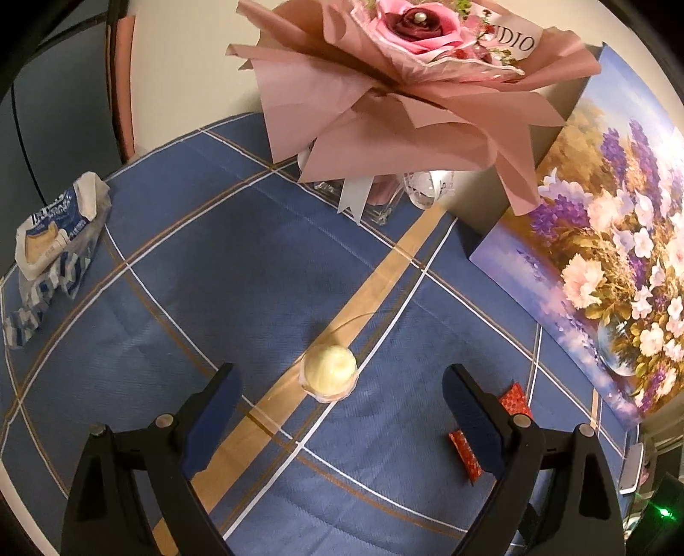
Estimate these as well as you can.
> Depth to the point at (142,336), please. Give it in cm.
17.6
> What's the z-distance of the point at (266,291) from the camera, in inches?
9.1
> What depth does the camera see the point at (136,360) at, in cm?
16.4
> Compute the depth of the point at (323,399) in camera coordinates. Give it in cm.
19.4
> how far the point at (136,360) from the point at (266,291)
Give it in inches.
5.3
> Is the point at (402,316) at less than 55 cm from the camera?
yes
